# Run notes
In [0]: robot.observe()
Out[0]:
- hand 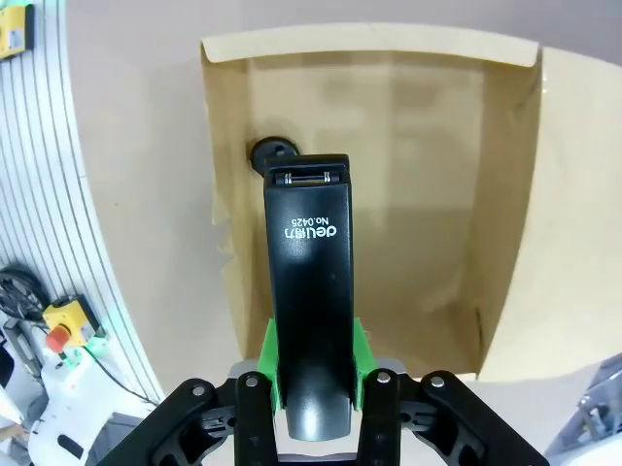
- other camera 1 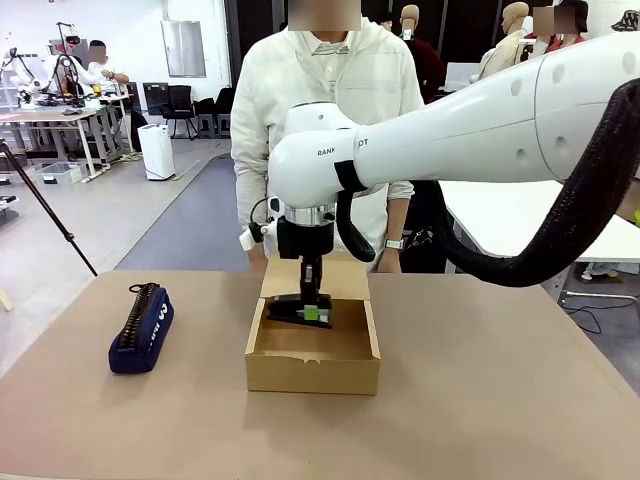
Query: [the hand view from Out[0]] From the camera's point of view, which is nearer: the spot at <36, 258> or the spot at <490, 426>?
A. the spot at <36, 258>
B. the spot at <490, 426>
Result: B.
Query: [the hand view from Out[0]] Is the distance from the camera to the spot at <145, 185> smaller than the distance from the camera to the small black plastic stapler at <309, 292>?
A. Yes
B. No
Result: B.
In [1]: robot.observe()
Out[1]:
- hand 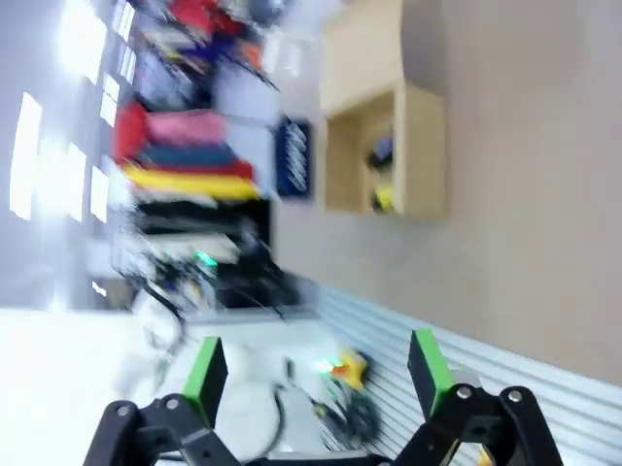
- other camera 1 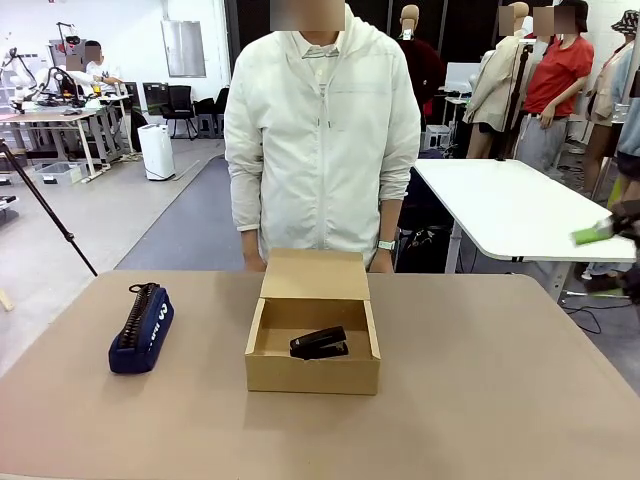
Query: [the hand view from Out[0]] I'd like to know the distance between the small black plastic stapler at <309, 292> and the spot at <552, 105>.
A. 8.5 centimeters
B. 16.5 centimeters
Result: B.
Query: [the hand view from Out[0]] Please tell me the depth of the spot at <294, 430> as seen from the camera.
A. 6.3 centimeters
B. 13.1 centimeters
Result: B.
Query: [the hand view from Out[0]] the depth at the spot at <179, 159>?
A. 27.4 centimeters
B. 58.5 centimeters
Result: A.
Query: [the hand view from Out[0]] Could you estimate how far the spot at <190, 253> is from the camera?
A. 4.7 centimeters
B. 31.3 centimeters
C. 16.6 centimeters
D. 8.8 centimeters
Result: B.
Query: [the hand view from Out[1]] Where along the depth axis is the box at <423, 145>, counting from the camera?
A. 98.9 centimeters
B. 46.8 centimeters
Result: B.
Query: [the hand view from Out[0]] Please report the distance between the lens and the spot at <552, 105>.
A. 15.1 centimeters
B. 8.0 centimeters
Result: A.
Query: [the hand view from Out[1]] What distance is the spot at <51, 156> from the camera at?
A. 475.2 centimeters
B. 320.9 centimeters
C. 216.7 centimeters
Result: B.
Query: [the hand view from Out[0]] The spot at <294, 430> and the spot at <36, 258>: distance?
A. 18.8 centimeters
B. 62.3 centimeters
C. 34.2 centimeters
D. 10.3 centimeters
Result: B.
